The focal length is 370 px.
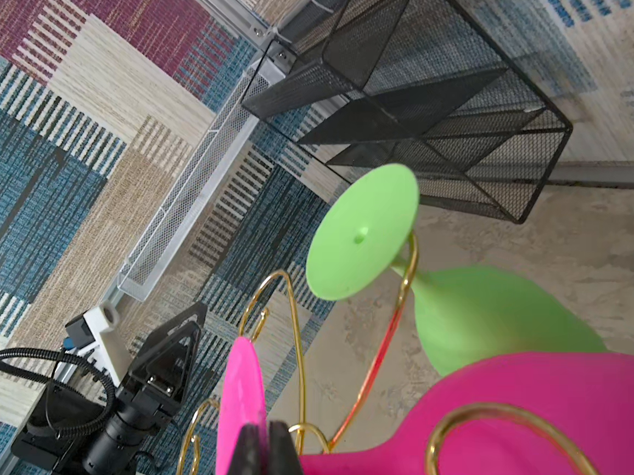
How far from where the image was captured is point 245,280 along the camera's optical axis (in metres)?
0.778

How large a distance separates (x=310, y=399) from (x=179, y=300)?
31.4 centimetres

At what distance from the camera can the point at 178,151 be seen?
0.679m

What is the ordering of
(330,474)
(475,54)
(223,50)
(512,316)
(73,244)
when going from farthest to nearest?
1. (223,50)
2. (73,244)
3. (475,54)
4. (512,316)
5. (330,474)

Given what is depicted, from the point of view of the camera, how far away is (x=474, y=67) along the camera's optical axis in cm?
51.1

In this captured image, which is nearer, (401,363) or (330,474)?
(330,474)

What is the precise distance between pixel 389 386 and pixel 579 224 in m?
0.316

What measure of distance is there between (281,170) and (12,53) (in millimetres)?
503

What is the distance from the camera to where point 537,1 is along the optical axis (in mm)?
392

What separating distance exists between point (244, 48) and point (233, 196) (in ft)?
0.877

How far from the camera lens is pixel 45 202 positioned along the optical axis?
1.944ft

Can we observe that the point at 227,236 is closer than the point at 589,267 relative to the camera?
No

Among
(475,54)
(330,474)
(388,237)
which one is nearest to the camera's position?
(330,474)

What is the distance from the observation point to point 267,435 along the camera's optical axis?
8.6 centimetres

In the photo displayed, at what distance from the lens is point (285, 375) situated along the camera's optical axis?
0.852m

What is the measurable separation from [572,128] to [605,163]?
0.101 m

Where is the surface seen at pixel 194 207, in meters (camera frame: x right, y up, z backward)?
(-0.225, 0.051, -0.647)

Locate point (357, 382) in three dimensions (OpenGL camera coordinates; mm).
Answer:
(61, -226, -635)

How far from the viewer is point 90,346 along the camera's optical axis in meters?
0.380

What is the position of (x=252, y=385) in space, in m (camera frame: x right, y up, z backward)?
(-0.018, -0.037, -0.097)

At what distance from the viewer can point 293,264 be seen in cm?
81.8

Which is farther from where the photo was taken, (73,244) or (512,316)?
(73,244)

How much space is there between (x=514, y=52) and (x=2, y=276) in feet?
2.712
